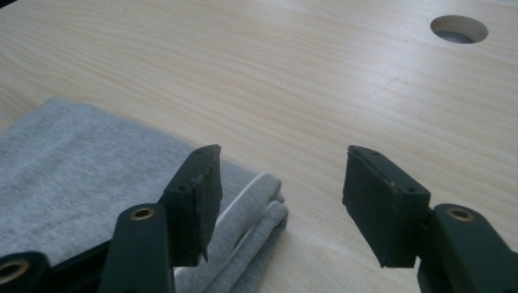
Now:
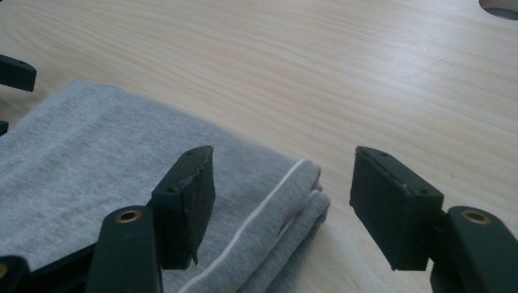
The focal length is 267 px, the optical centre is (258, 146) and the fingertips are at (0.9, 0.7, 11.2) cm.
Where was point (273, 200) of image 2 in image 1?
[232, 211]
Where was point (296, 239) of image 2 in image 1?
[254, 247]
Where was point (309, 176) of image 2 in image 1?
[267, 188]
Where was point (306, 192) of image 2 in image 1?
[263, 203]
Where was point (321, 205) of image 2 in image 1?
[279, 215]
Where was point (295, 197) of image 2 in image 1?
[252, 208]
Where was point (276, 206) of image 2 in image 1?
[234, 217]
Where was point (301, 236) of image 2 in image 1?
[259, 244]
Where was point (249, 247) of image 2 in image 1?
[210, 254]
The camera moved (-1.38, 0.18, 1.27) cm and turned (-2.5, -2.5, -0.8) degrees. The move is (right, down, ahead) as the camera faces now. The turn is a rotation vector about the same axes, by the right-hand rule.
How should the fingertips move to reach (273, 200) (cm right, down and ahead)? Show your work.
In image 1: (232, 211)
Lens distortion: small
With the camera's turn undone = (232, 211) rotated by (2.5, 2.5, 0.8) degrees = (243, 198)
Shift in x = 243 - 273 = -30 px
Pixels from centre = 243 - 258 = -15 px
Depth = (focal length * move right - pixels from centre * move ahead) / shift = (267 * (-1.38) - (-15) * 1.27) / (-30) = (-368.46 - (-19.05)) / (-30) = -349.41 / (-30) = 11.6 cm
Right of the camera = (x - centre x) * depth / focal length = (273 - 258) * 11.6 / 267 = 0.7 cm
Down from the camera = (y - centre y) * depth / focal length = (200 - 146) * 11.6 / 267 = 2.3 cm
Offset = (right, down, depth) - fingertips = (0.7, 2.3, 11.6) - (0.9, 0.7, 11.2) = (-0.2, 1.6, 0.4) cm
Between the fingers? maybe
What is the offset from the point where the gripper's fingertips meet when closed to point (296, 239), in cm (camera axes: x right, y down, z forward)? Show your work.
In image 1: (254, 247)
Lens distortion: small
With the camera's turn undone = (254, 247) rotated by (2.5, 2.5, 0.8) degrees = (264, 234)
Shift in x = 264 - 296 = -32 px
Pixels from centre = 264 - 258 = 6 px
Depth = (focal length * move right - pixels from centre * move ahead) / shift = (267 * (-1.38) - 6 * 1.27) / (-32) = (-368.46 - 7.62) / (-32) = -376.08 / (-32) = 11.8 cm
Right of the camera = (x - centre x) * depth / focal length = (296 - 258) * 11.8 / 267 = 1.7 cm
Down from the camera = (y - centre y) * depth / focal length = (239 - 146) * 11.8 / 267 = 4.1 cm
Offset = (right, down, depth) - fingertips = (1.7, 4.1, 11.8) - (0.9, 0.7, 11.2) = (0.8, 3.4, 0.6) cm
Between the fingers? no
